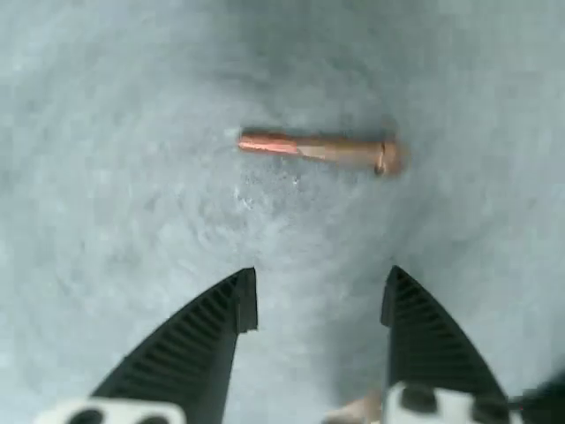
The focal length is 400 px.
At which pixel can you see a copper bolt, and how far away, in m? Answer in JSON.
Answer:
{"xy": [322, 150], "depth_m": 0.190}

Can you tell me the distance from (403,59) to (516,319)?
0.160 m

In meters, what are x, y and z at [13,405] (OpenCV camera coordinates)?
(-0.170, 0.123, 0.251)

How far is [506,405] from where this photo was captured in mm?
75

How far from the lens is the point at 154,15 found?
16.9 centimetres

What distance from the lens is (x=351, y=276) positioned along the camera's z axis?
0.216m

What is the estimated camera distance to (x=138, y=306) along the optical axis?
222 millimetres

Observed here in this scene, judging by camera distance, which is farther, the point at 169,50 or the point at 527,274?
the point at 527,274

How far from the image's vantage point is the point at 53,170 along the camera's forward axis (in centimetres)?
19.2

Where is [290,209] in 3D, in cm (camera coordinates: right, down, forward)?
(0.5, -0.1, 20.1)

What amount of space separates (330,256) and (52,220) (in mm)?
143

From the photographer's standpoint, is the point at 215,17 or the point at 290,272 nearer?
the point at 215,17

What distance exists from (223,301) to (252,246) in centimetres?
9.6

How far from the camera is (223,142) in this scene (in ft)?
0.618

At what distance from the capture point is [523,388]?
0.248 meters

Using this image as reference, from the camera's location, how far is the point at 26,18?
0.554 ft

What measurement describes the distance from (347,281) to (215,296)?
11.7 cm

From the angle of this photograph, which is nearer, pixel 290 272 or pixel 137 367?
pixel 137 367
